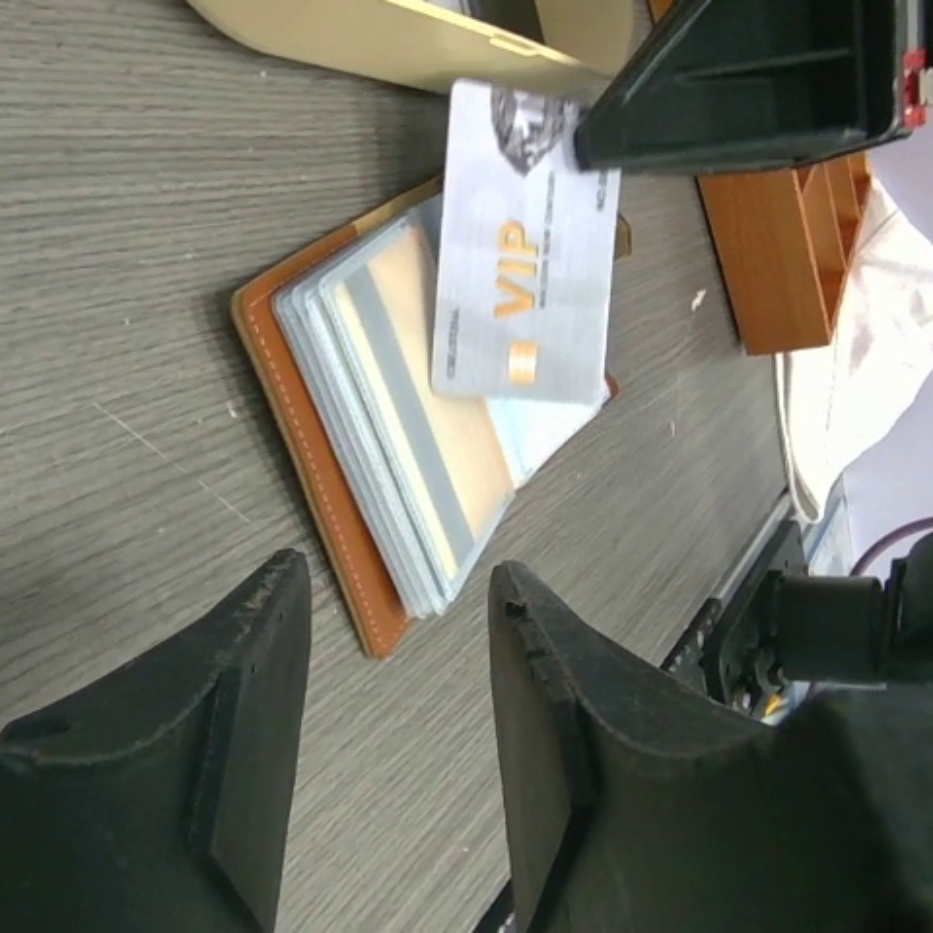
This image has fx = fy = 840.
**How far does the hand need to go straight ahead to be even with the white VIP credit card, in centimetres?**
Approx. 12.1 centimeters.

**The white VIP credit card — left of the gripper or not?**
No

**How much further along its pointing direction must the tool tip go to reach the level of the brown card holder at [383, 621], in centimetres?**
Something like 3.0 centimeters.

